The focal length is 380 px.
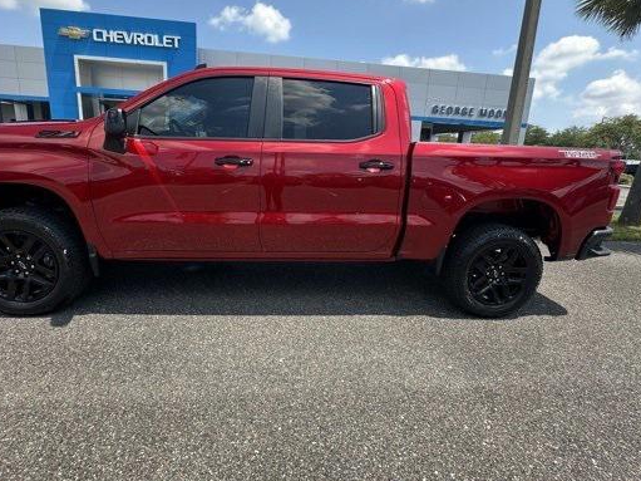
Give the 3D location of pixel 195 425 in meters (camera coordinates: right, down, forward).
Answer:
(-0.64, 0.93, 2.00)

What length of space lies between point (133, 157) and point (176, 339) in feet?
4.53

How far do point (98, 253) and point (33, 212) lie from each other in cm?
57

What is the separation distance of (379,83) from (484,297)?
207cm

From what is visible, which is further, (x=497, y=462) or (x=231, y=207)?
(x=231, y=207)

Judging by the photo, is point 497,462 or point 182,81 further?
point 182,81

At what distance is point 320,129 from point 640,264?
506cm

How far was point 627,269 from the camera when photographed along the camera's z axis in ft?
16.9

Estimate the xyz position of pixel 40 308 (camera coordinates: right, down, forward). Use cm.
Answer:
(-219, 52, 295)

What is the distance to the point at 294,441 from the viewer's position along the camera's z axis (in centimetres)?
195

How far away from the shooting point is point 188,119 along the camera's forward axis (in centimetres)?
294

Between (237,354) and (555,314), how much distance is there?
9.53ft

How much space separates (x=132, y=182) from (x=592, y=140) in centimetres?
7228

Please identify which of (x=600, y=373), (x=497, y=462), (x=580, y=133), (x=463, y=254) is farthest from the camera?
(x=580, y=133)

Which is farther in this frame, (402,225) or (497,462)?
(402,225)

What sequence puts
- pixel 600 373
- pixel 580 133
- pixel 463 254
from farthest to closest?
pixel 580 133, pixel 463 254, pixel 600 373

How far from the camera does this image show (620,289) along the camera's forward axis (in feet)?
14.5

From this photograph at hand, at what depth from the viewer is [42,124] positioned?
2.83m

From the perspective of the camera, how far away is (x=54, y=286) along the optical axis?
295cm

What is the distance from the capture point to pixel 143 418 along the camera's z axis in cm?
201

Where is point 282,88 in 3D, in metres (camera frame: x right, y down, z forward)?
(-0.31, -1.25, 3.05)

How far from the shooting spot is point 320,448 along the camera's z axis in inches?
75.6

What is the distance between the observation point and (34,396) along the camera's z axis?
2116 mm
